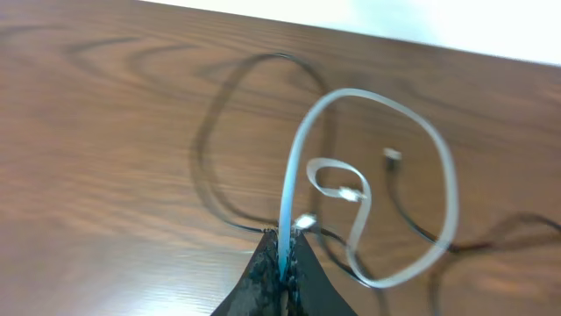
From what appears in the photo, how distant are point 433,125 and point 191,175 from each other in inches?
14.22

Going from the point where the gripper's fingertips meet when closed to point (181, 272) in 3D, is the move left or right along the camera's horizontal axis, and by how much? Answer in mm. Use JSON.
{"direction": "left", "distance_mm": 126}

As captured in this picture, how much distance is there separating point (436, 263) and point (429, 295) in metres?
0.04

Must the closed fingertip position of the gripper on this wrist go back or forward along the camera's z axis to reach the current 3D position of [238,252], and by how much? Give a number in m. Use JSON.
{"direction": "forward", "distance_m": 0.284}

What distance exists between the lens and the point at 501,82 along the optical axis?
0.44m

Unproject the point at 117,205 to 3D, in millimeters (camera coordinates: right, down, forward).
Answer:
(-218, 67, 384)

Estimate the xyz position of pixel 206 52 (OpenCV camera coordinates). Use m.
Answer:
(-0.108, -0.158, 0.430)

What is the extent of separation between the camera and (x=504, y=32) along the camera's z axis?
1.268 feet

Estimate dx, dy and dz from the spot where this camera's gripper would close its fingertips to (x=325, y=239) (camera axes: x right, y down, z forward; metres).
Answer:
(0.065, 0.077, 0.291)

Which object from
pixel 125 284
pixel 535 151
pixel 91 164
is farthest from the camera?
pixel 535 151

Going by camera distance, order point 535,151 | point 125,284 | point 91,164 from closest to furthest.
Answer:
1. point 125,284
2. point 91,164
3. point 535,151

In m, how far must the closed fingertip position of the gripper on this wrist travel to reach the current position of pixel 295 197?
0.30

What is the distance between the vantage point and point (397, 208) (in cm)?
39.7

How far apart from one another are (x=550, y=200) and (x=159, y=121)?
57.7 centimetres

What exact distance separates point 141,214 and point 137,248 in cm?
4.5

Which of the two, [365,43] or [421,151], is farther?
[365,43]

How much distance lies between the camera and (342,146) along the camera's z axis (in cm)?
41.1

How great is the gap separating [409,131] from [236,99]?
10.26 inches

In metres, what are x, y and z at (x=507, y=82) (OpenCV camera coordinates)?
(0.359, -0.115, 0.440)

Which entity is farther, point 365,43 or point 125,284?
point 365,43

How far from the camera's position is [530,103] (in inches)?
17.13

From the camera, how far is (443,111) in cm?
42.8

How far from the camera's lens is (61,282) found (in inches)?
14.31

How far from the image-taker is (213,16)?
442mm

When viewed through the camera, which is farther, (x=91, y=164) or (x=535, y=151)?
(x=535, y=151)

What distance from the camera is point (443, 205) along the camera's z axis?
1.315 ft

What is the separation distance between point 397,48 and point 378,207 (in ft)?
0.82
